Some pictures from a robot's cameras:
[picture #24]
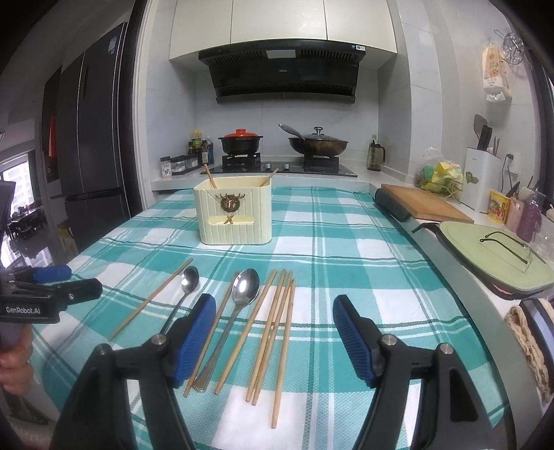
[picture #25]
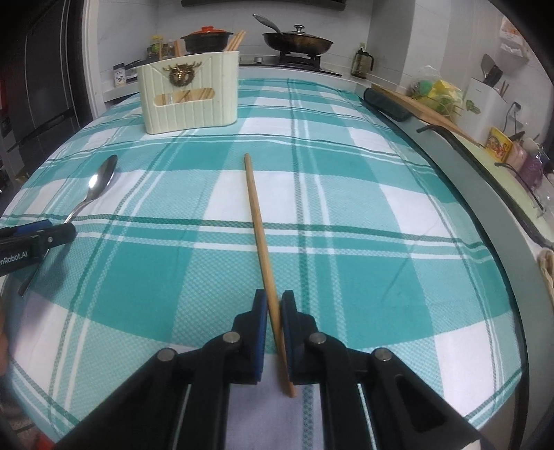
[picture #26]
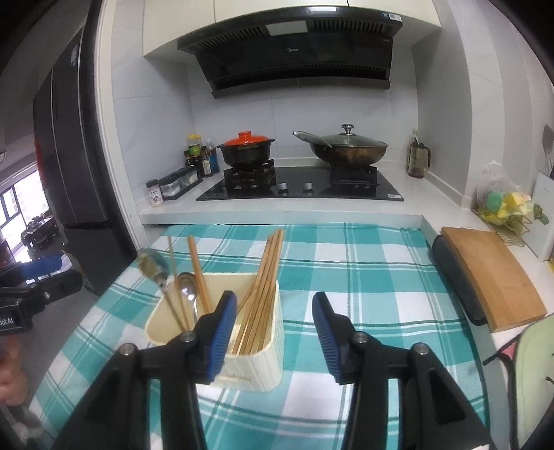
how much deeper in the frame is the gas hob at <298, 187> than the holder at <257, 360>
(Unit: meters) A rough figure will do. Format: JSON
{"result_m": 0.56}

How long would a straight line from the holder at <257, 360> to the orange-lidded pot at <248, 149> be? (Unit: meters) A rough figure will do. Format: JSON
{"result_m": 0.75}

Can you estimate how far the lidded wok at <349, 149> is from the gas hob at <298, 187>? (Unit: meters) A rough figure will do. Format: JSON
{"result_m": 0.23}

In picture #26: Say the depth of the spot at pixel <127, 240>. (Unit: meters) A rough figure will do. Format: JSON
{"result_m": 0.74}

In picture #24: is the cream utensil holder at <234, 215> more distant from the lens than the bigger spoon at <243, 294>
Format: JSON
{"result": true}

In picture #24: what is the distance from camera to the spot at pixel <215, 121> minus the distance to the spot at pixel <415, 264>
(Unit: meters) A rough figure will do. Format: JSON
{"result_m": 0.91}

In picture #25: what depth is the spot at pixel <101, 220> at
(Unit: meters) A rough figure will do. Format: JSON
{"result_m": 0.15}

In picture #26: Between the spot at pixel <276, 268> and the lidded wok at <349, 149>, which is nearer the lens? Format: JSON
{"result": "spot at pixel <276, 268>"}

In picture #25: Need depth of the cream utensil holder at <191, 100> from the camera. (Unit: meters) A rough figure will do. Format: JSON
{"result_m": 0.25}

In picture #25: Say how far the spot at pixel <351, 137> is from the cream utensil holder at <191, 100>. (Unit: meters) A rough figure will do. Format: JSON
{"result_m": 0.26}

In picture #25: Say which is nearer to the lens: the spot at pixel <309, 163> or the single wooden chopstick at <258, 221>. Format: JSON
{"result": "single wooden chopstick at <258, 221>"}

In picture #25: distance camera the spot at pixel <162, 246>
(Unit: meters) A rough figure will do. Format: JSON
{"result_m": 0.14}

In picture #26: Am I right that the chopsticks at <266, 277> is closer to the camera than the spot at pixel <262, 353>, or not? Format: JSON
{"result": false}

